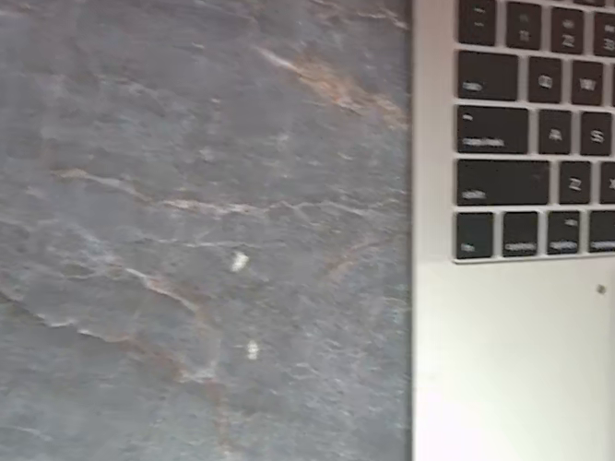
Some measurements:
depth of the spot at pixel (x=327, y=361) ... 235 mm
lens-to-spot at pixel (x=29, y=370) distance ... 226 mm
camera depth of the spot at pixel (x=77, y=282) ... 225 mm
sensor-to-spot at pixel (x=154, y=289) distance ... 227 mm
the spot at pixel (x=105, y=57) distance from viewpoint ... 220 mm
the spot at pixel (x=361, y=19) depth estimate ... 225 mm
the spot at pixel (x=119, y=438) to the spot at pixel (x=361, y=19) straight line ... 154 mm
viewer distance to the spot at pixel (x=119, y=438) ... 230 mm
